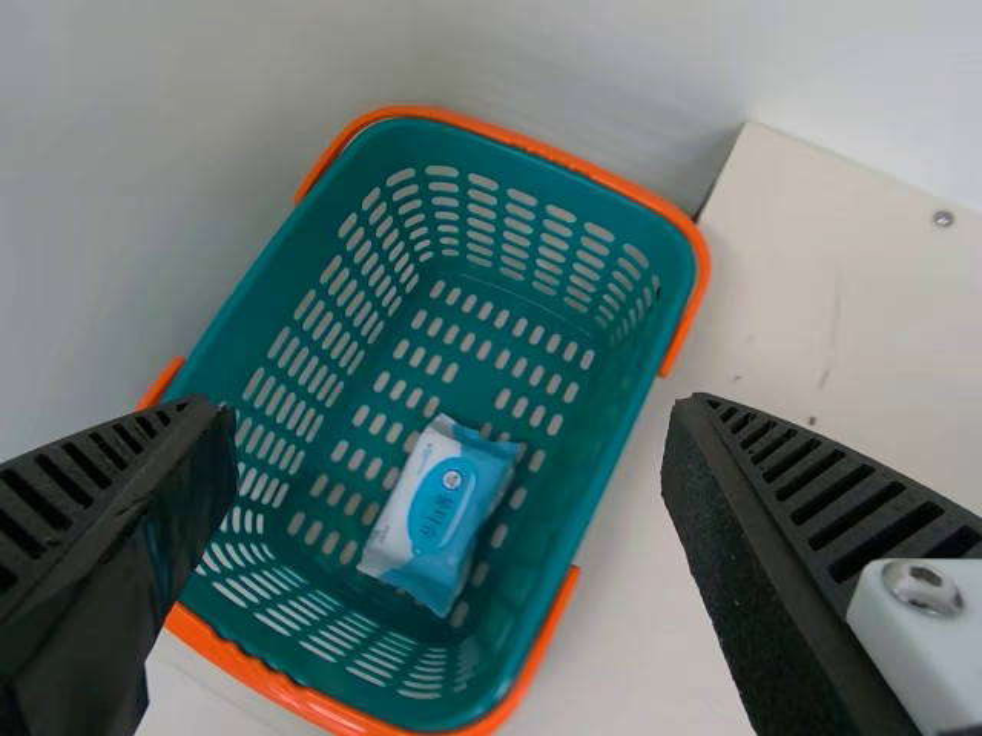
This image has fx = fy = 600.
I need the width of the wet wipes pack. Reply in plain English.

Around 7.5 cm, I'd say.

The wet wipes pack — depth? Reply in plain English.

Somewhere near 47.7 cm.

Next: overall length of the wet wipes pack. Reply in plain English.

I'd guess 14.4 cm.

